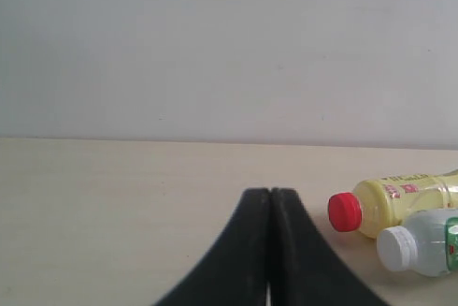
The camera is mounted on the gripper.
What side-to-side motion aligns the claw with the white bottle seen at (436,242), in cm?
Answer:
Right: 15.5 centimeters
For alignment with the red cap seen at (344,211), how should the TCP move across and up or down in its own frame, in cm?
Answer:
Right: 7.8 centimeters / down: 21.2 centimeters
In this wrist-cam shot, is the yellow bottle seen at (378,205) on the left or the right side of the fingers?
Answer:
Right
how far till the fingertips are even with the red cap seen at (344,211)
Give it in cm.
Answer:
31.7 centimeters
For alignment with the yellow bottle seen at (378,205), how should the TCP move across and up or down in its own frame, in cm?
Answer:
Right: 11.4 centimeters / down: 20.4 centimeters
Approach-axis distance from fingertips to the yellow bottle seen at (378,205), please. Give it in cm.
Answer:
31.8 centimeters
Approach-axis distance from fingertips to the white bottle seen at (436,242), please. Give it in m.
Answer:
0.260 meters
